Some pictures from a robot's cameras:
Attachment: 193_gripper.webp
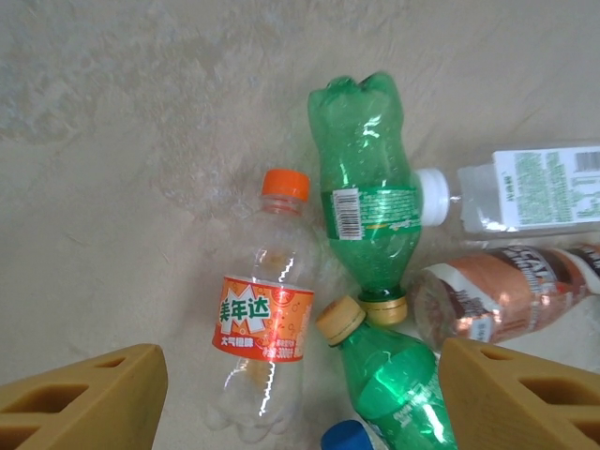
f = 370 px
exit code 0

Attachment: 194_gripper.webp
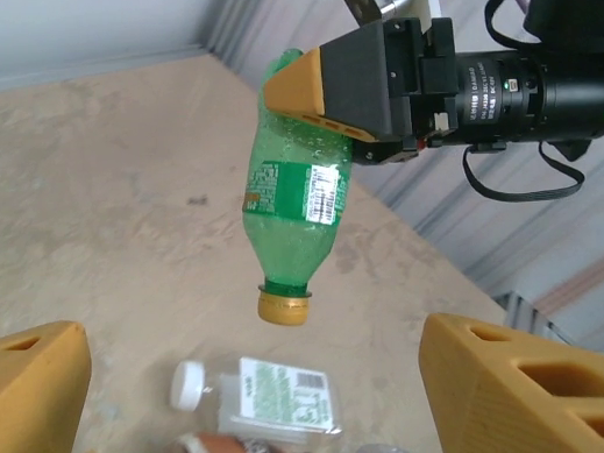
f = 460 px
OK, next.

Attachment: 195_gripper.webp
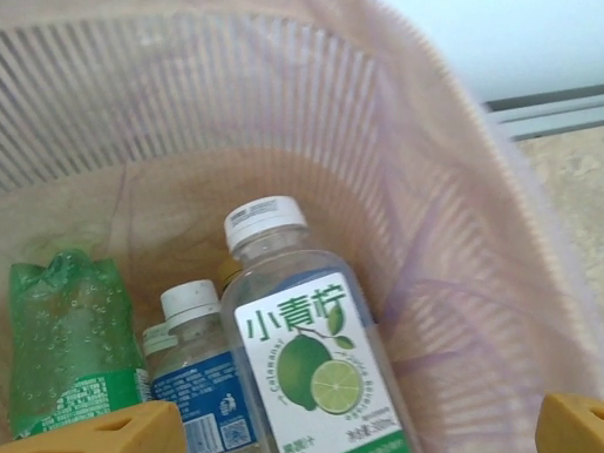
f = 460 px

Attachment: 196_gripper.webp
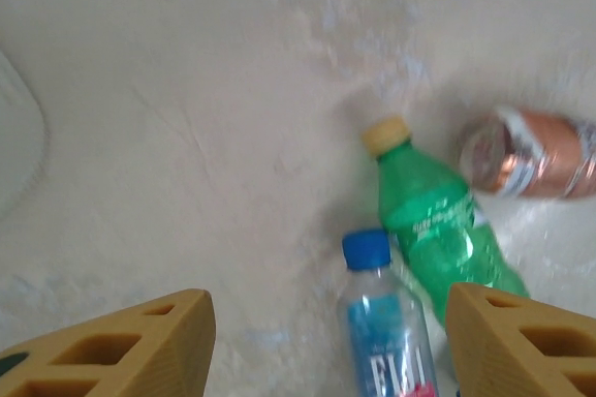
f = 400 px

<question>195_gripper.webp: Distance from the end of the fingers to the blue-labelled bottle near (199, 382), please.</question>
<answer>About 15.3 centimeters straight-line.</answer>
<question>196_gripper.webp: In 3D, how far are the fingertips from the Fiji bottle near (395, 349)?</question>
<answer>17.0 centimeters.</answer>
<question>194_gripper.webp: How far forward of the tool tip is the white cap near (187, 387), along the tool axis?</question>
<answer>The white cap near (187, 387) is 19.1 centimeters ahead.</answer>
